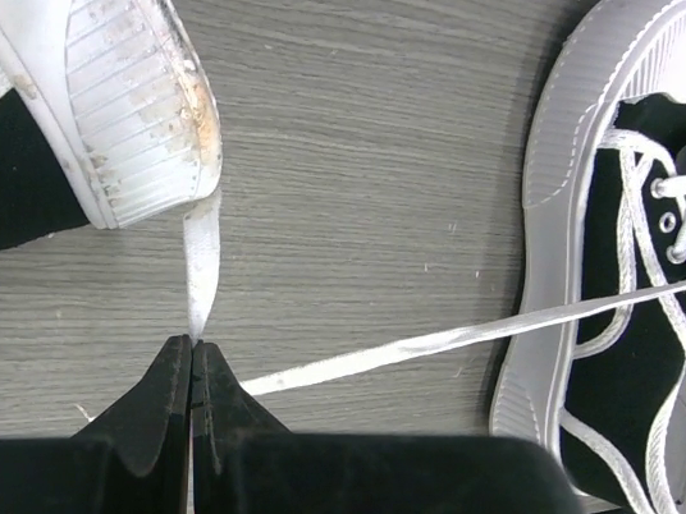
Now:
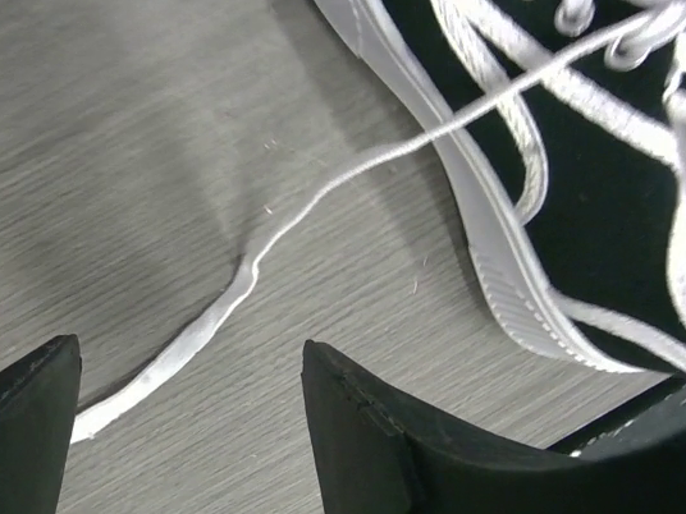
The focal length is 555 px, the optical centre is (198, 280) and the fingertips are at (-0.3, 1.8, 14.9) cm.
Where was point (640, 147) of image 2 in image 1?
[680, 341]
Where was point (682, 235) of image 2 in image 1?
[671, 401]
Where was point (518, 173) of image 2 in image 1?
[603, 323]
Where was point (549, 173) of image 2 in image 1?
[624, 331]
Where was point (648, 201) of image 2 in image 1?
[668, 374]
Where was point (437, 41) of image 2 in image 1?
[610, 226]
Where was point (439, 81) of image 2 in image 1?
[588, 248]
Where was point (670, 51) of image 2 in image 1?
out of view
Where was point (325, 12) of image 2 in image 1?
[529, 172]
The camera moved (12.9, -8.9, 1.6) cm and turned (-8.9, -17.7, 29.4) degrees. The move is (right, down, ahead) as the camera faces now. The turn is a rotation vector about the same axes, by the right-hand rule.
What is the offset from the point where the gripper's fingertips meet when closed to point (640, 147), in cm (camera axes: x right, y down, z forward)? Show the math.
Same point in image 1: (680, 341)
Lens distortion: small
Without the rotation = (680, 341) rotated by (8.9, 17.7, -29.4) degrees = (1053, -159)
Disparity in x = 1053 − 640 = 413 px
Pixels from centre = 1053 − 198 = 855 px
Depth = (focal length × move right − pixels from centre × move ahead) / disparity = (555 × 12.9 − 855 × 1.6) / 413 = (7159.5 − 1368) / 413 = 5791.5 / 413 = 14.0 cm
Right of the camera ≈ 11.3 cm
Down from the camera ≈ -3.4 cm
Offset = (right, down, depth) − fingertips = (11.3, -3.4, 14.0) − (-0.3, 1.8, 14.9) = (11.6, -5.2, -0.9) cm
Between the fingers? no
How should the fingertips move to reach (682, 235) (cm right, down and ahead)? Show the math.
Same point in image 1: (671, 401)
Lens distortion: small
Without the rotation = (671, 401) rotated by (8.9, 17.7, -29.4) degrees = (1071, -68)
Disparity in x = 1071 − 682 = 389 px
Pixels from centre = 1071 − 198 = 873 px
Depth = (focal length × move right − pixels from centre × move ahead) / disparity = (555 × 12.9 − 873 × 1.6) / 389 = (7159.5 − 1396.8) / 389 = 5762.7 / 389 = 14.8 cm
Right of the camera ≈ 13.1 cm
Down from the camera ≈ -1.2 cm
Offset = (right, down, depth) − fingertips = (13.1, -1.2, 14.8) − (-0.3, 1.8, 14.9) = (13.4, -3.0, -0.1) cm
Between the fingers? no
